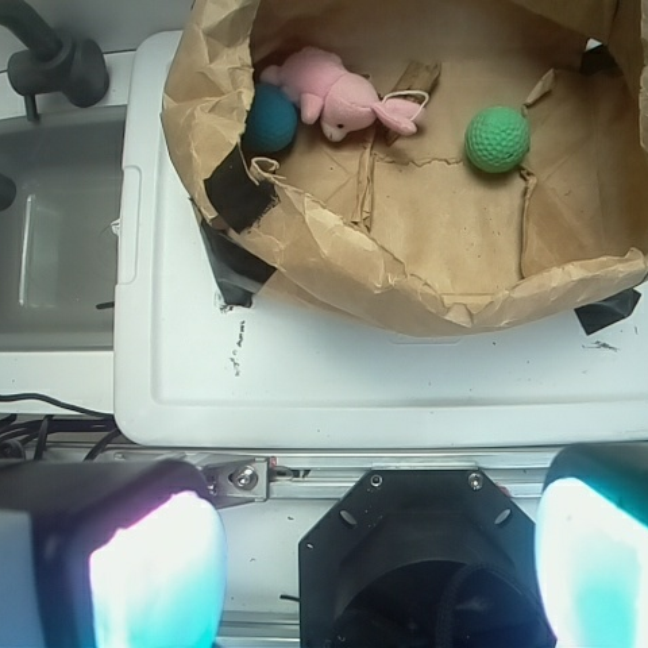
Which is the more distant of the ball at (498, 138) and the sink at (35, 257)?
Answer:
The sink.
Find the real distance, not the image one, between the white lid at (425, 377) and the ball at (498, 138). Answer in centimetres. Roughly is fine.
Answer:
Roughly 15 centimetres.
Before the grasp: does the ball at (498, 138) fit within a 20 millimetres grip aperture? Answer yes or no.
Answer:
No.
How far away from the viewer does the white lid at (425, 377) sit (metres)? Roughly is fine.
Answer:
Roughly 0.29 metres.
